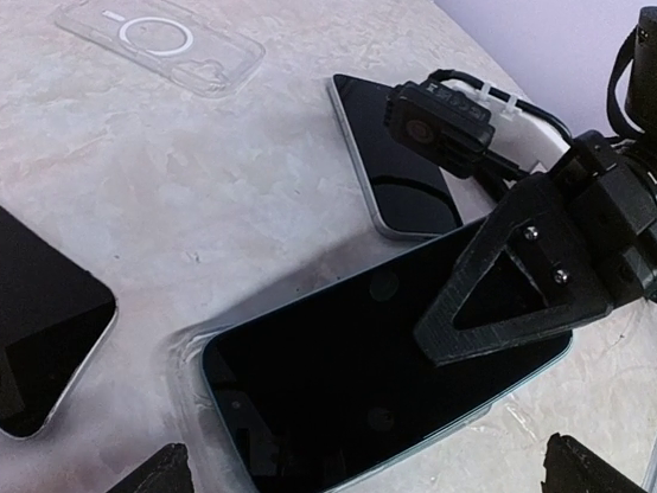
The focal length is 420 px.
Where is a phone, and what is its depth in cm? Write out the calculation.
Position in the image: (326, 390)
Edge pixels: (352, 278), (425, 444)
Apparent span = √((425 - 352)² + (444 - 278)²) = 181 px
True span ≈ 6.9 cm
Depth = focal length × true span / apparent span = 420 × 6.9 / 181 = 16.0 cm
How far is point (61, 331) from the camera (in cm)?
12.3
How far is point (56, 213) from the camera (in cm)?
15.2
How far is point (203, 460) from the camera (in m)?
0.137
